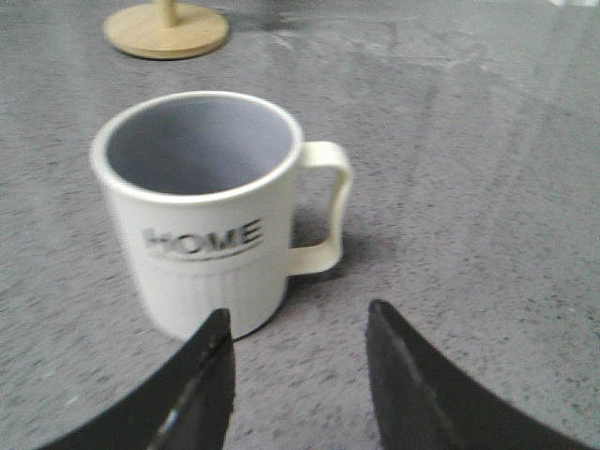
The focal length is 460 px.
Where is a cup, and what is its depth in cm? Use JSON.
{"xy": [197, 169], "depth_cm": 24.5}
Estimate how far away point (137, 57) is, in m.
0.470
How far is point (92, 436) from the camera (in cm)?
6.4
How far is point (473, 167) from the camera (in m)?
0.351
